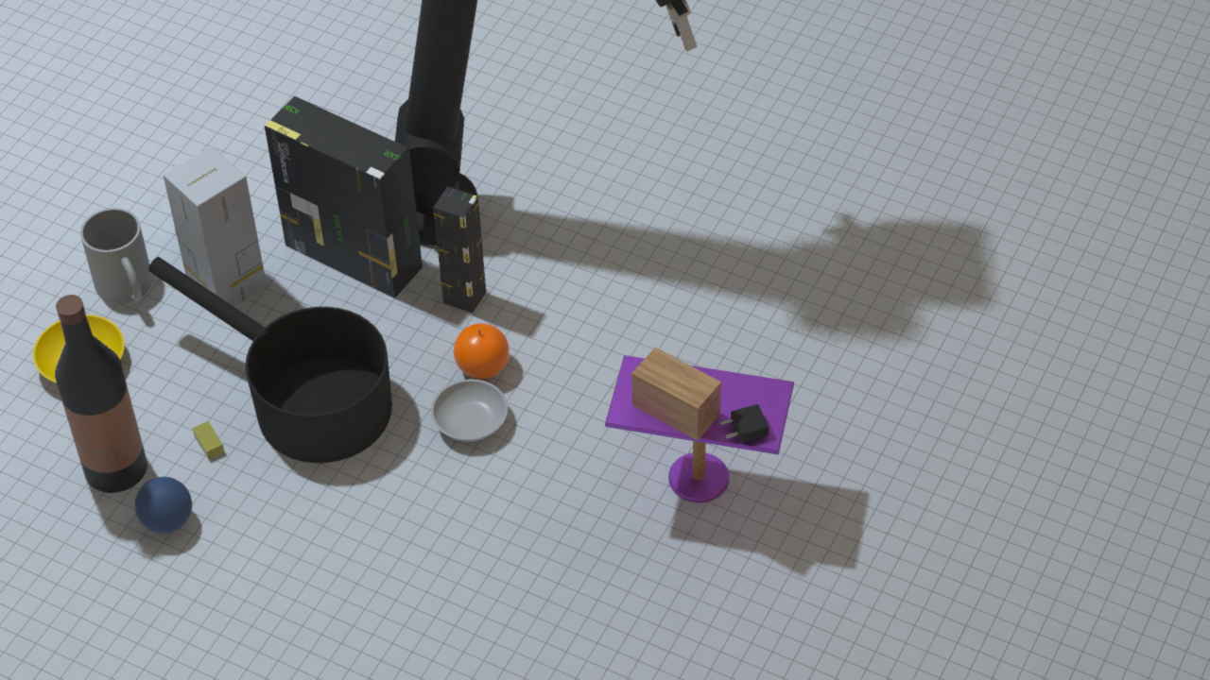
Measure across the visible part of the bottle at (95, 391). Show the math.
Actual size ≈ 7.5 cm
Edges: (62, 402), (125, 383)
Size in the image = √((125 - 62)² + (402 - 383)²) = 66 px
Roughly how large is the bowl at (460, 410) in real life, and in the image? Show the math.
Actual size ≈ 9.2 cm
Edges: (431, 410), (507, 410)
Size in the image = 507 - 431 = 76 px
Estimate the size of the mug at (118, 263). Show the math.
Actual size ≈ 12.0 cm
Edges: (105, 209), (128, 301)
Size in the image = √((128 - 105)² + (301 - 209)²) = 95 px
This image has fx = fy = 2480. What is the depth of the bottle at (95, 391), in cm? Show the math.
Distance = focal length × actual size / size in the image = 2480 × 7.5 / 66 = 281.8 cm
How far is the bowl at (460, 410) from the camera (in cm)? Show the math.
Distance = focal length × actual size / size in the image = 2480 × 9.2 / 76 = 300.2 cm
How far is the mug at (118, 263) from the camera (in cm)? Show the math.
Distance = focal length × actual size / size in the image = 2480 × 12.0 / 95 = 313.3 cm
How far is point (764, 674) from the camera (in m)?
2.776
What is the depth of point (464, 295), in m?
3.104
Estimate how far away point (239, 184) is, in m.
3.007
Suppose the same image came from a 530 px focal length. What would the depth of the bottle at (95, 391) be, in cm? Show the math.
Distance = focal length × actual size / size in the image = 530 × 7.5 / 66 = 60.2 cm
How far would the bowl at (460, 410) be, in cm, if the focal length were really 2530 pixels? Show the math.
Distance = focal length × actual size / size in the image = 2530 × 9.2 / 76 = 306.3 cm
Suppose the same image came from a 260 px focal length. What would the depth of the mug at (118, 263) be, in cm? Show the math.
Distance = focal length × actual size / size in the image = 260 × 12.0 / 95 = 32.8 cm
